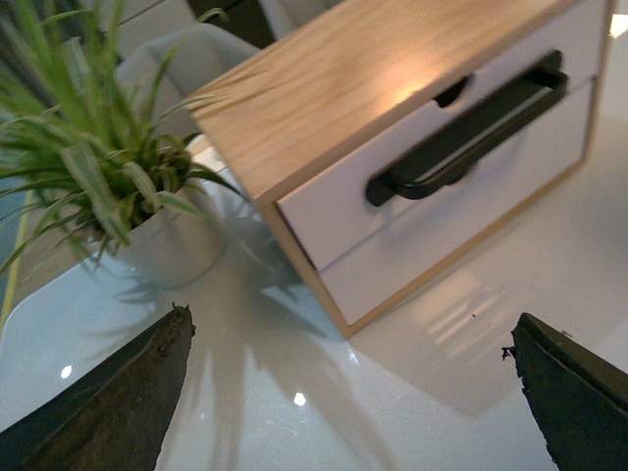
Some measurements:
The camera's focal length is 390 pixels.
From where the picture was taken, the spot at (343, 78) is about 13.7 inches away.
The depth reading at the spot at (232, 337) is 19.0 inches.
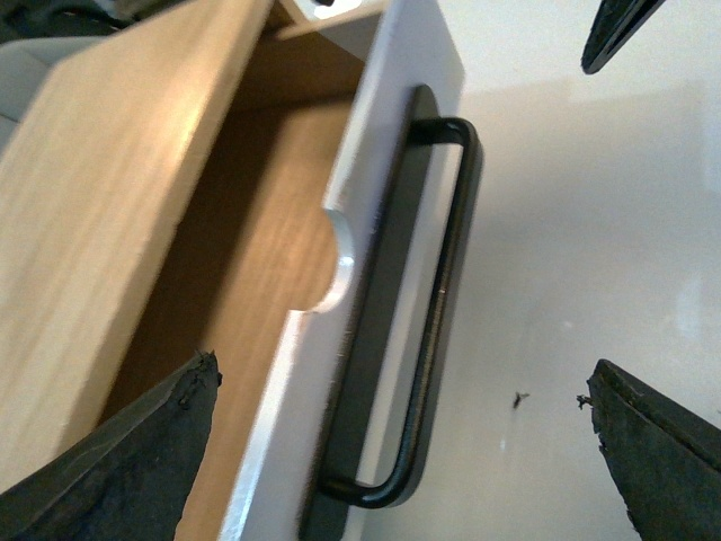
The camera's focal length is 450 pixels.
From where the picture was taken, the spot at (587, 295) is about 12.3 inches away.
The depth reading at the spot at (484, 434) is 12.2 inches.
